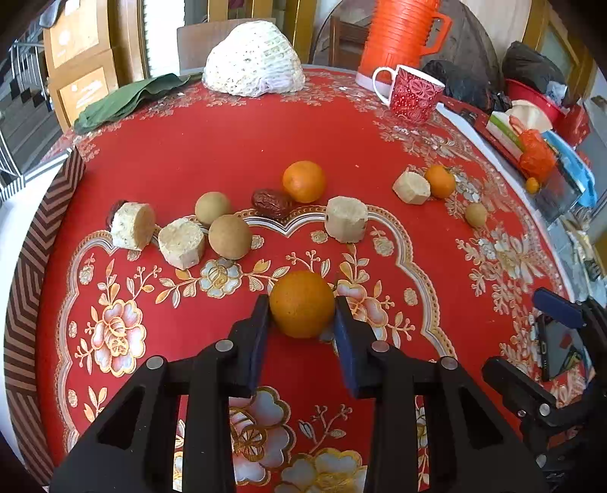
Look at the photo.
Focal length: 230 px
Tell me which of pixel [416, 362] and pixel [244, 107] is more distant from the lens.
pixel [244, 107]
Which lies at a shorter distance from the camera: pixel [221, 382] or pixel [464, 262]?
pixel [221, 382]
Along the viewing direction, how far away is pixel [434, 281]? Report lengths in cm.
15.2 cm
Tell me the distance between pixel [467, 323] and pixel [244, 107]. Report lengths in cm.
34.2 cm
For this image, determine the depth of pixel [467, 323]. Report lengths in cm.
13.5 cm
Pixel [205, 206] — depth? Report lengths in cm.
14.0 cm
